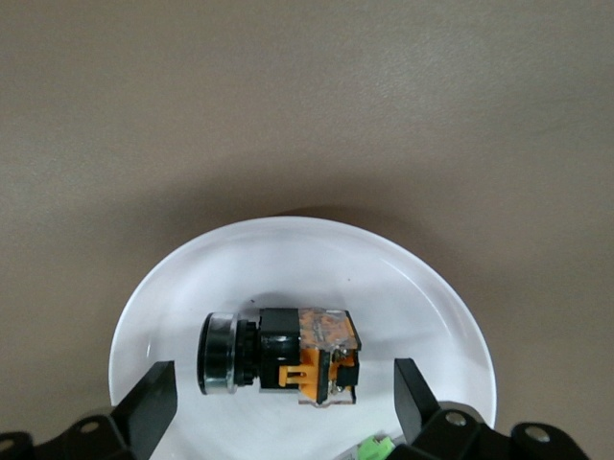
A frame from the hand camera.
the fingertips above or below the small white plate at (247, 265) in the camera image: below
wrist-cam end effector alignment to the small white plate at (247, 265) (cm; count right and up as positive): -1.8, 4.1
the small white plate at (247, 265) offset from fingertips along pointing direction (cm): 1.9
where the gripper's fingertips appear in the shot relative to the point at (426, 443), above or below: above
